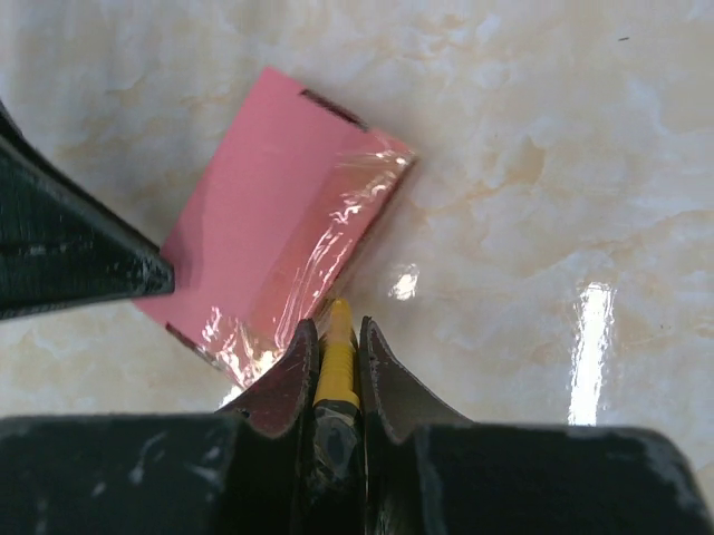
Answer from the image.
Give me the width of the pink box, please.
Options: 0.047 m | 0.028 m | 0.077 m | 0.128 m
0.077 m
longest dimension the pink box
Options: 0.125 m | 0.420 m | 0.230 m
0.125 m
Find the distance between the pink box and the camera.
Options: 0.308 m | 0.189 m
0.189 m
